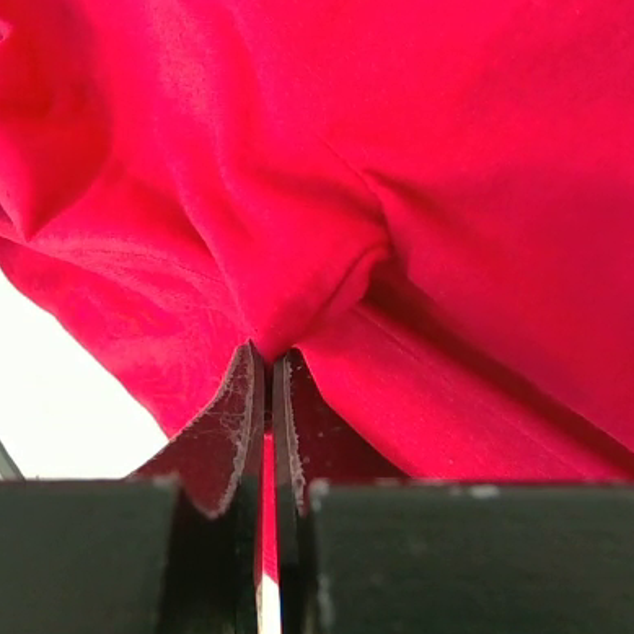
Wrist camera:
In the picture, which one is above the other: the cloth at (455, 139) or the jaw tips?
the cloth at (455, 139)
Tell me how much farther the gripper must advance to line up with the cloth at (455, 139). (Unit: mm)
19mm
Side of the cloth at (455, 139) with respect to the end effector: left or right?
right
